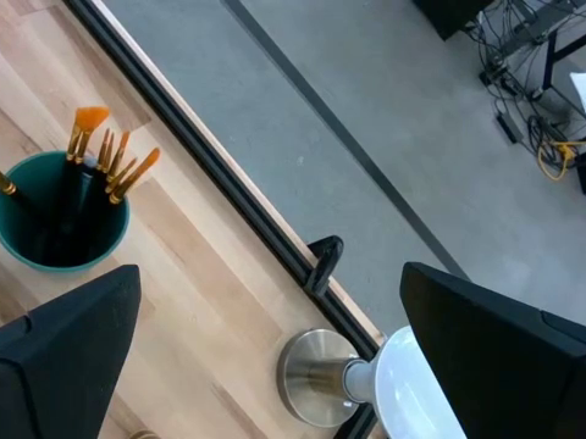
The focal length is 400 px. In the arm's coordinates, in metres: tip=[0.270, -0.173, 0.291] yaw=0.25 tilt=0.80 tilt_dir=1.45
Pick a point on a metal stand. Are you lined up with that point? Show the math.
Metal stand: pixel (320, 354)
Going straight down, the gripper lands at: (142, 347)
Offset right in the picture: about 0.189 m
Offset up in the picture: about -0.005 m
Picture right, in the arm's axes = (cos(yaw), sin(yaw)) = (cos(0.25), sin(0.25)) = (0.969, 0.247)
Picture up, in the arm's axes = (-sin(yaw), cos(yaw)) = (-0.247, 0.969)
Move = offset right * picture right + offset up * picture up = 0.189 * (0.969, 0.247) + (-0.005) * (-0.247, 0.969) = (0.184, 0.042) m
Target = tip + move = (0.270, -0.173) + (0.184, 0.042) = (0.454, -0.131) m
Distance to move = sqrt(0.184^2 + 0.042^2) = 0.189 m
Lined up (within 0.02 m)? 0.189 >= 0.02, so no
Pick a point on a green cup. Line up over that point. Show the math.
Green cup: pixel (34, 174)
Going straight down, the gripper lands at: (142, 347)
Offset right in the picture: about -0.100 m
Offset up in the picture: about 0.107 m
Picture right, in the arm's axes = (cos(yaw), sin(yaw)) = (cos(0.25), sin(0.25)) = (0.969, 0.247)
Picture up, in the arm's axes = (-sin(yaw), cos(yaw)) = (-0.247, 0.969)
Move = offset right * picture right + offset up * picture up = -0.100 * (0.969, 0.247) + 0.107 * (-0.247, 0.969) = (-0.123, 0.079) m
Target = tip + move = (0.270, -0.173) + (-0.123, 0.079) = (0.147, -0.094) m
Distance to move = sqrt((-0.123)^2 + 0.079^2) = 0.146 m
Lined up to begin with (within 0.02 m)? 0.146 >= 0.02, so no
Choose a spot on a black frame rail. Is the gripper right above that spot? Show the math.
Black frame rail: pixel (311, 276)
Going straight down, the gripper lands at: (142, 347)
Offset right in the picture: about 0.182 m
Offset up in the picture: about 0.081 m
Picture right, in the arm's axes = (cos(yaw), sin(yaw)) = (cos(0.25), sin(0.25)) = (0.969, 0.247)
Picture up, in the arm's axes = (-sin(yaw), cos(yaw)) = (-0.247, 0.969)
Move = offset right * picture right + offset up * picture up = 0.182 * (0.969, 0.247) + 0.081 * (-0.247, 0.969) = (0.156, 0.123) m
Target = tip + move = (0.270, -0.173) + (0.156, 0.123) = (0.426, -0.050) m
Distance to move = sqrt(0.156^2 + 0.123^2) = 0.199 m
Lined up (within 0.02 m)? 0.199 >= 0.02, so no
